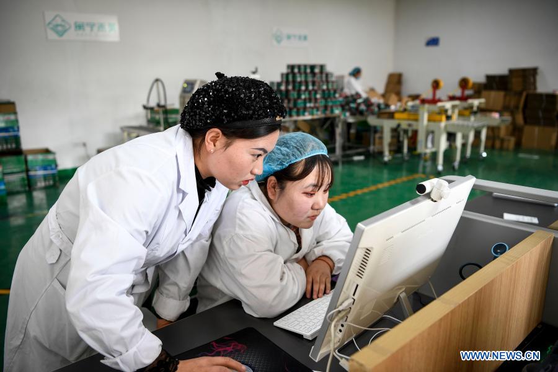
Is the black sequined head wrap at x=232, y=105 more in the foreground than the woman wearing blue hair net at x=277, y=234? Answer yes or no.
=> yes
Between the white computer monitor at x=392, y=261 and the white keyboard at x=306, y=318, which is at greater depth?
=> the white keyboard
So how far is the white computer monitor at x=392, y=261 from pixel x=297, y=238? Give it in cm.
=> 66 cm
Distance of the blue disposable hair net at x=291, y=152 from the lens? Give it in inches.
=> 64 in
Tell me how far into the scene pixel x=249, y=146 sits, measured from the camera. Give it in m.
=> 1.38 m
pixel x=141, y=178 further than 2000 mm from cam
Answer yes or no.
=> no
